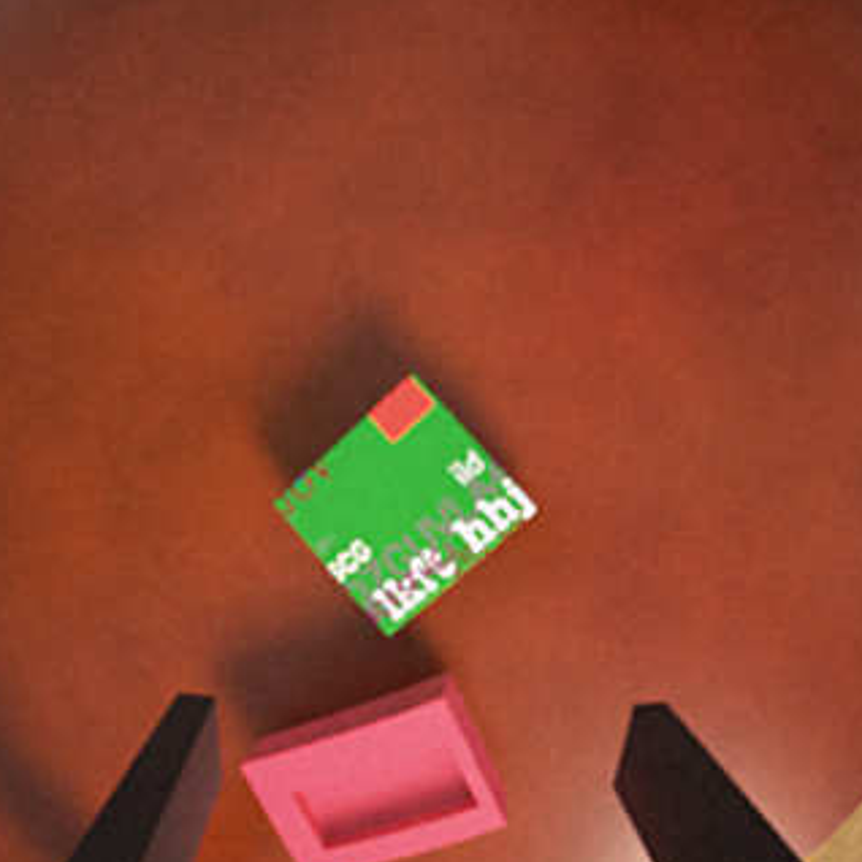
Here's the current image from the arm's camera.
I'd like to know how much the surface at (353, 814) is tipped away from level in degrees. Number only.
0

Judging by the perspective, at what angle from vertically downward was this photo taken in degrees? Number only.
6

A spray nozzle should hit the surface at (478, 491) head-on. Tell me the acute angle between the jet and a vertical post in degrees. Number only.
0

